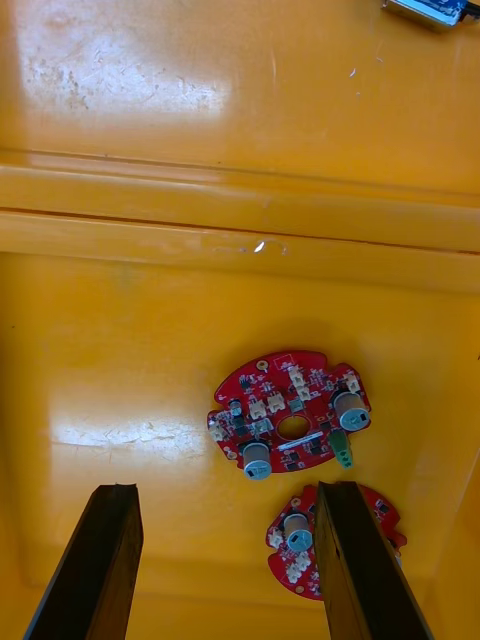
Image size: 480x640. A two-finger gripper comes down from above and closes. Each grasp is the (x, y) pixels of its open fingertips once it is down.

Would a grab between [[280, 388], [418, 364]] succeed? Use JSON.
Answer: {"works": false, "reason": "finger_hits_object"}

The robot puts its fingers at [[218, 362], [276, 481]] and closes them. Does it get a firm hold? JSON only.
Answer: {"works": true}

